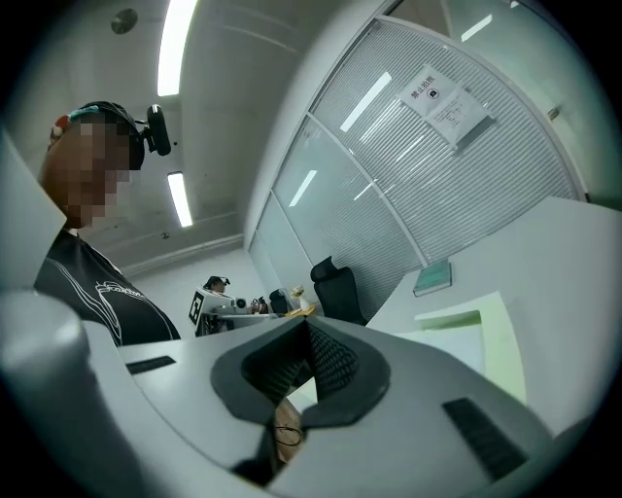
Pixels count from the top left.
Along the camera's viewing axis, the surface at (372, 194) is 3.3 ft out.
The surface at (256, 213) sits 8.7 ft from the camera.
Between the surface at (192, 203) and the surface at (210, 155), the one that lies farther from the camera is the surface at (192, 203).
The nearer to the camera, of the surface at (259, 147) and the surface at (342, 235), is the surface at (342, 235).
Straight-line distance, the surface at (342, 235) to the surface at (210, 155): 8.7 ft.
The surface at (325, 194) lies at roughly 4.4 ft from the camera.
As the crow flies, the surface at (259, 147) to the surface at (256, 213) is 3.8 ft.
